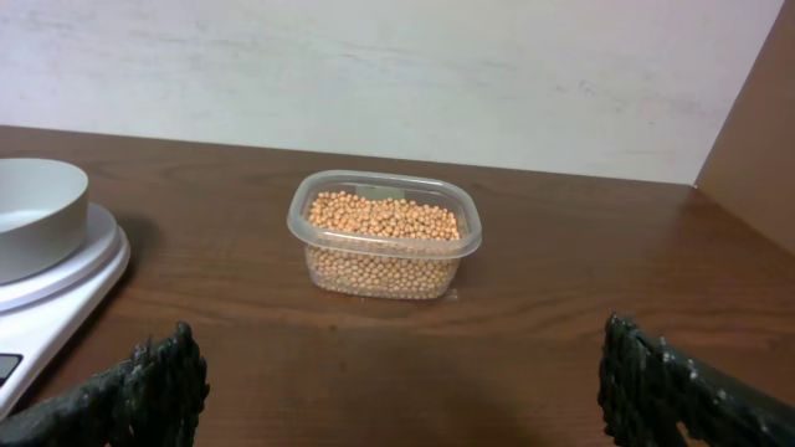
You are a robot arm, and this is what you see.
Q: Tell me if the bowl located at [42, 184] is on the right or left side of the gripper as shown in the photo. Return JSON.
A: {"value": "left"}
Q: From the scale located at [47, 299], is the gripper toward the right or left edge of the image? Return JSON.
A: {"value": "right"}
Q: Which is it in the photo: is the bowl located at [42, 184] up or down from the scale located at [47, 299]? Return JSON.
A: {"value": "up"}
